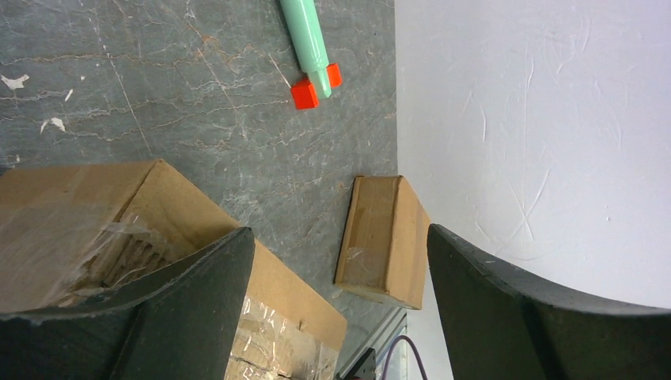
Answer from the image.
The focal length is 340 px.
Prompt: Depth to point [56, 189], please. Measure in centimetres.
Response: About 13.3 centimetres.

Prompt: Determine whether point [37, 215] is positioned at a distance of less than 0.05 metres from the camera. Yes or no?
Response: No.

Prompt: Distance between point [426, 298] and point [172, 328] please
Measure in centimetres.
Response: About 73.8 centimetres.

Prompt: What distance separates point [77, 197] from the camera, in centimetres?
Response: About 12.1 centimetres.

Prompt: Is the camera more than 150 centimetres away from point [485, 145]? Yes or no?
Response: No.

